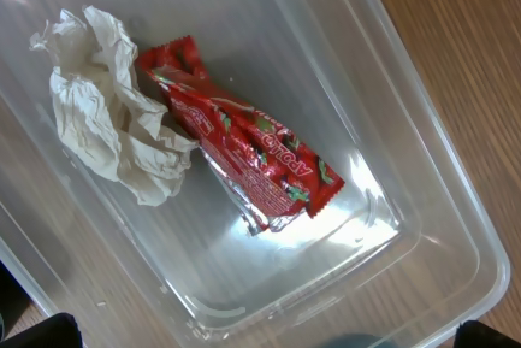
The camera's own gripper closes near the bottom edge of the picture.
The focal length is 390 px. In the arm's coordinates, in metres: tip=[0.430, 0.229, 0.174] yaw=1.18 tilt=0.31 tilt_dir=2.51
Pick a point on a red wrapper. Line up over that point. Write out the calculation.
Red wrapper: at (282, 183)
Where the gripper would land: (249, 213)
Offset right in the image ≈ 0.019 m
Offset up in the image ≈ 0.021 m
Image right, in the arm's axes = (cos(yaw), sin(yaw)) = (cos(1.18), sin(1.18)) = (0.381, 0.925)
Image up, in the arm's axes = (-sin(yaw), cos(yaw)) = (-0.925, 0.381)
Move = offset right × image right + offset up × image up = 0.019 × (0.381, 0.925) + 0.021 × (-0.925, 0.381) = (-0.012, 0.026) m
New position = tip + move = (0.430, 0.229) + (-0.012, 0.026) = (0.418, 0.255) m
Distance to move = √((-0.012)² + 0.026²) = 0.029 m
Lined up before moving (within 0.02 m)? 0.029 ≥ 0.02, so no
